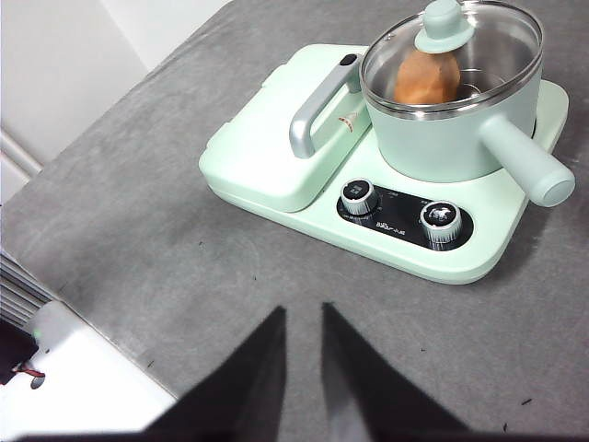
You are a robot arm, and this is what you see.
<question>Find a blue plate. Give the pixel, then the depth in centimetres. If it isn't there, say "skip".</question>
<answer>skip</answer>
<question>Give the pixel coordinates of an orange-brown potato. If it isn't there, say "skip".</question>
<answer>x=425, y=77</answer>
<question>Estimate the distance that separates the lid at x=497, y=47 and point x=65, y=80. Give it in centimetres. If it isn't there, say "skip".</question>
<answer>142.7</answer>
